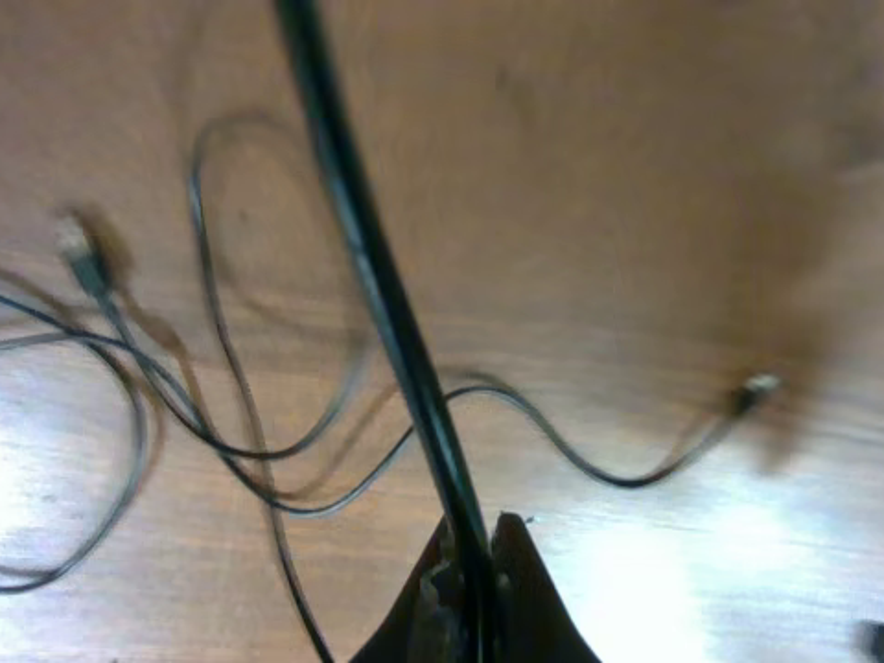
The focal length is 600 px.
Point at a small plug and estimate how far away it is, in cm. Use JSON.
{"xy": [80, 247], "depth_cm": 25.6}
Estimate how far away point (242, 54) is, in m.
0.247
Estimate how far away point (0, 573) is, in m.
0.288
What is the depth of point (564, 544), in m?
0.332
